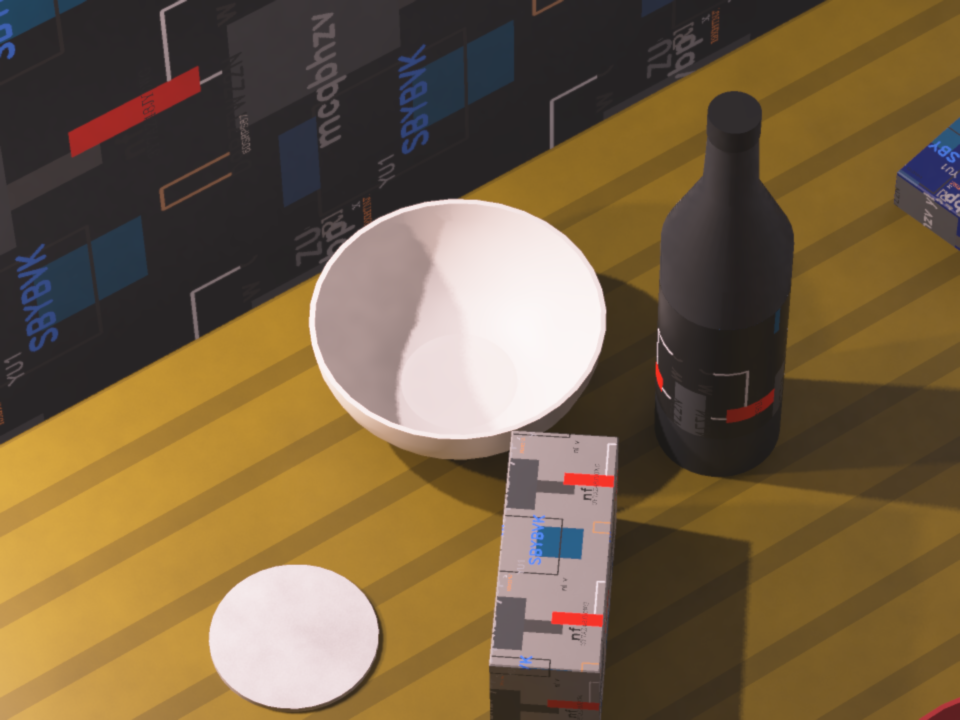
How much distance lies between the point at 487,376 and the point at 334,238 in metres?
0.532

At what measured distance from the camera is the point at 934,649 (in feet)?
8.446

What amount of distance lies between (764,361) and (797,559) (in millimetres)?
129

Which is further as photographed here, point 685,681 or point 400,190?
point 400,190

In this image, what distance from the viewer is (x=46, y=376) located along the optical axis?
122.31 inches

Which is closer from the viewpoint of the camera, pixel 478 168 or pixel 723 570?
pixel 723 570

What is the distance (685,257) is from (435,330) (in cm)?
25.7

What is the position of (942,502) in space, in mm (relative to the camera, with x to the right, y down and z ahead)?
(275, 85, 2634)

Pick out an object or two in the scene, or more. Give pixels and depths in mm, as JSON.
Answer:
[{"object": "coaster", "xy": [293, 638], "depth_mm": 2579}, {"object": "bottle", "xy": [723, 305], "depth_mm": 2505}]

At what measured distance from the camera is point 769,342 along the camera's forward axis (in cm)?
255.1

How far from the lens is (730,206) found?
2466 millimetres

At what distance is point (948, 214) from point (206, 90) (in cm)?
54.5

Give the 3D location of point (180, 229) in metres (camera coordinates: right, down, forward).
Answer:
(-0.208, -0.091, 3.076)

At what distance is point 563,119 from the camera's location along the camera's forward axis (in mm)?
3265

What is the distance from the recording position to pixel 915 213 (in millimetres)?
2752

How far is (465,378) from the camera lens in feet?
8.811

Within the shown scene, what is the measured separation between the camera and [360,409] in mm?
2592
